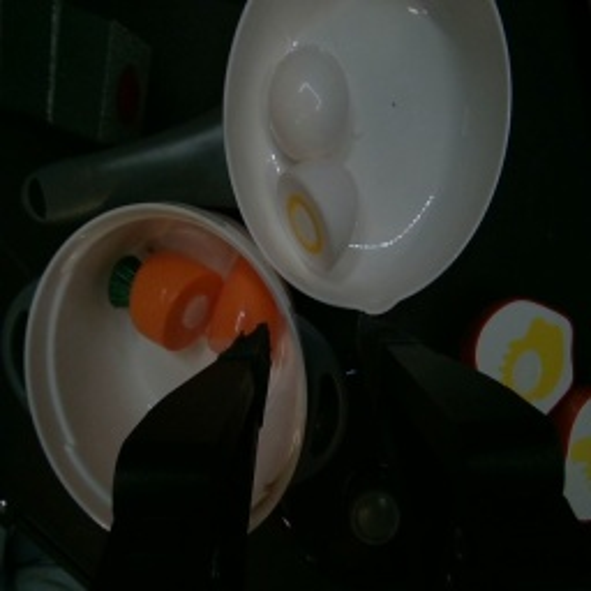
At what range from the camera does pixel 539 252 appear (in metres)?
0.186

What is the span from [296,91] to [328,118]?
0.056 feet

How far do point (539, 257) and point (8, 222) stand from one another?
28.8 cm

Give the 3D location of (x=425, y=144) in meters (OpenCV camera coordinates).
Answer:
(0.061, -0.053, 0.172)

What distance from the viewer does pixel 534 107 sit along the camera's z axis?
17.8cm

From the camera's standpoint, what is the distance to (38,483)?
228mm

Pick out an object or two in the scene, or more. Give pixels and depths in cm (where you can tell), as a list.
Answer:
- carrot (185,298)
- white pot (81,405)
- white pan (370,139): 17.4 cm

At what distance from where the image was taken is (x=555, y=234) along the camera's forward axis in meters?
0.185

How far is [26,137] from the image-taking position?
0.192 metres

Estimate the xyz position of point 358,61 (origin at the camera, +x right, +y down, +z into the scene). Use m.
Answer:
(0.029, -0.082, 0.170)

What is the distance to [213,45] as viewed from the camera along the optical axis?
17.8cm

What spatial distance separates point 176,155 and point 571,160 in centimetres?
19.4

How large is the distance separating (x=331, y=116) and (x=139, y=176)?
9.0 cm

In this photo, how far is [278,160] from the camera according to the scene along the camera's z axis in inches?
6.78

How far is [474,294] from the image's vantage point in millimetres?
187
